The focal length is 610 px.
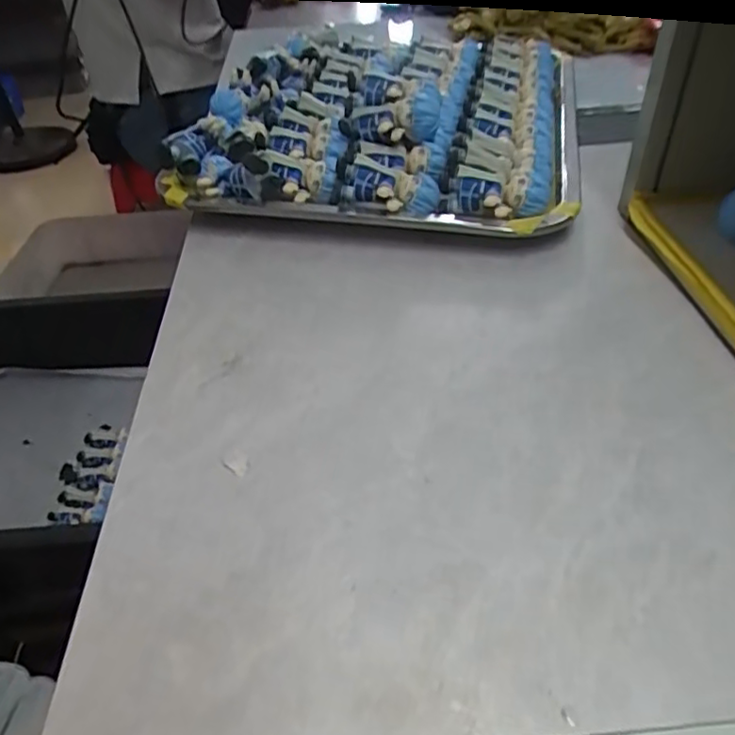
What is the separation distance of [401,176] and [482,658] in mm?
257

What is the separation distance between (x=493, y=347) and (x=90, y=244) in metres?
1.029

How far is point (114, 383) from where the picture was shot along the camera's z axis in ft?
2.746

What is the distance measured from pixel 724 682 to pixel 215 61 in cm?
108.4

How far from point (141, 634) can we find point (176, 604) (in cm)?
1.3

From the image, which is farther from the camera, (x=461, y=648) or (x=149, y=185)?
(x=149, y=185)

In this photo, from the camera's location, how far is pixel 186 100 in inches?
40.59

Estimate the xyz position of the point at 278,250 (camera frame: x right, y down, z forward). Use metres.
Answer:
(-0.051, -0.068, 0.355)

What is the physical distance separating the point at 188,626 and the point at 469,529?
96mm

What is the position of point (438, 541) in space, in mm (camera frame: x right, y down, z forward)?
(24, 59, 208)

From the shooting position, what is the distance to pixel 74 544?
52.6 cm

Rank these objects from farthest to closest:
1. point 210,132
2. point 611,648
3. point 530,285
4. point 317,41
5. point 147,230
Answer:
point 147,230 > point 317,41 > point 210,132 > point 530,285 > point 611,648

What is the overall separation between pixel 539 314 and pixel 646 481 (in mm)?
101

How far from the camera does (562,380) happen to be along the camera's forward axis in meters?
0.268

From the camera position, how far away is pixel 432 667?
177 millimetres

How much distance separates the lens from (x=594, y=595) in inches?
7.51

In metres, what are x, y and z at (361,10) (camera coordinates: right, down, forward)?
(-0.018, -1.036, 1.781)

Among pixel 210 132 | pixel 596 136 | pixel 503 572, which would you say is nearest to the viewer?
pixel 503 572

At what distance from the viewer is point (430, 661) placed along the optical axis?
178 mm

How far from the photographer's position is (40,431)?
2.555 ft

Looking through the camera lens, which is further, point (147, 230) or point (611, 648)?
point (147, 230)

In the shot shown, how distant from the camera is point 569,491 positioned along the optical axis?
0.222 meters
